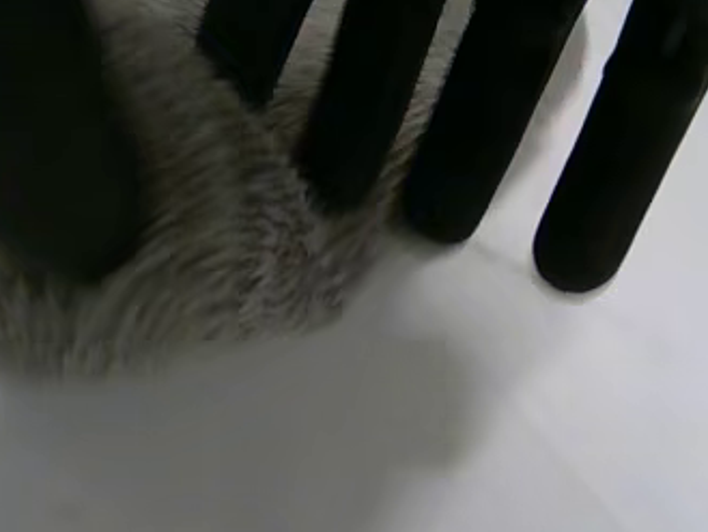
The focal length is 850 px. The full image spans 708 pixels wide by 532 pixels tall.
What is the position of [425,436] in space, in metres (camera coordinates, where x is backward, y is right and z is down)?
(-0.167, 0.014, 0.033)

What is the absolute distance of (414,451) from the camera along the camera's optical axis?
16.3cm

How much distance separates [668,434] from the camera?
210 millimetres

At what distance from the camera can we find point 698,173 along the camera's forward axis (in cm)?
33.9

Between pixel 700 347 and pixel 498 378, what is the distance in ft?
0.282

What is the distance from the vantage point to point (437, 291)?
19.8 cm

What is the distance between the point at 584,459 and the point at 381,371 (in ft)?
0.168

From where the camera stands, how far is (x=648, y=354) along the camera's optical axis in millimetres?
230

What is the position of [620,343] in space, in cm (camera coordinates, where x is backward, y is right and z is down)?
(-22.7, 7.0, 2.1)

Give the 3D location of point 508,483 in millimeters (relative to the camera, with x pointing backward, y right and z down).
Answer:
(-170, 31, 44)

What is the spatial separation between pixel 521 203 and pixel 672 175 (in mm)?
104

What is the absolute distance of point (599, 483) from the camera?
184 millimetres

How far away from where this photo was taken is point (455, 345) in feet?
0.622

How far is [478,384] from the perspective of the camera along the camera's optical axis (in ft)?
0.607

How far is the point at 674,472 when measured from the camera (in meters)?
0.201
